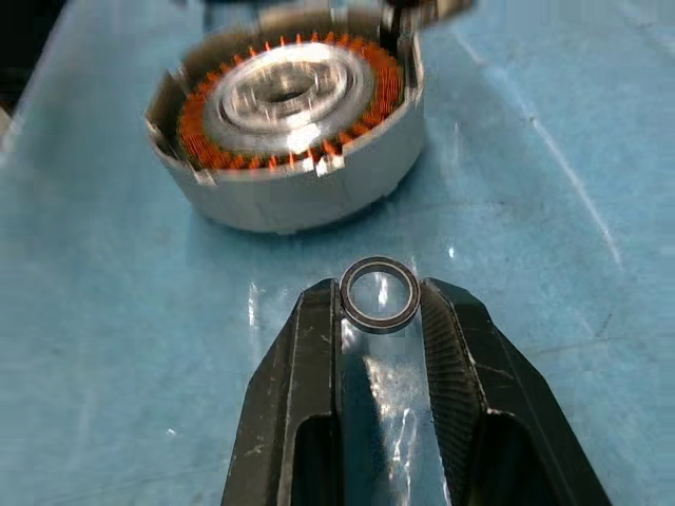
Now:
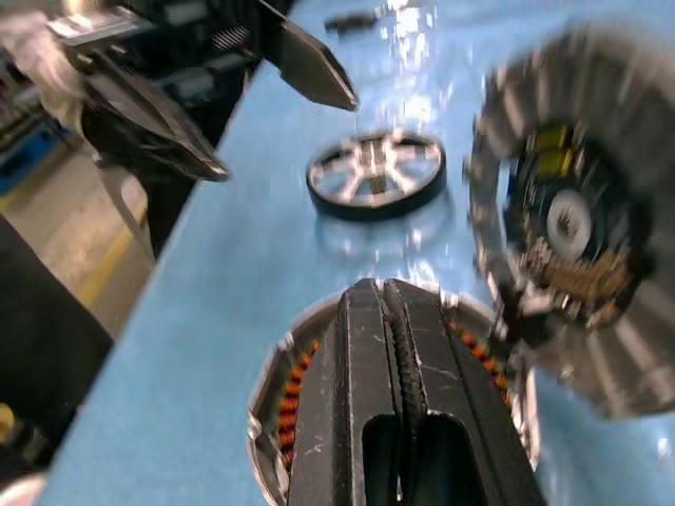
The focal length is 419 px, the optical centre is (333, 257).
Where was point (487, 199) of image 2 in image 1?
out of view
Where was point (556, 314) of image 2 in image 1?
out of view
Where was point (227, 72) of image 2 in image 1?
out of view
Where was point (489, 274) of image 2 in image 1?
out of view
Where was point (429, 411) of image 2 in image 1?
on the gripper
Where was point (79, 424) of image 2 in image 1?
out of view
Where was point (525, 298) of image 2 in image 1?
out of view
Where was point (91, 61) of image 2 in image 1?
out of view
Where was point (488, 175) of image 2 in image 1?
out of view
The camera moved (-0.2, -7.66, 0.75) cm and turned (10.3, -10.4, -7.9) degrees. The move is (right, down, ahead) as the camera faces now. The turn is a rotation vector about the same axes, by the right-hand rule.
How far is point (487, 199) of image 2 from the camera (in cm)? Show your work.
In image 1: out of view, so can't triangulate
Depth ~ 14.0 cm
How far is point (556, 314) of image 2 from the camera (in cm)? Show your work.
In image 1: out of view, so can't triangulate
Depth ~ 11.7 cm
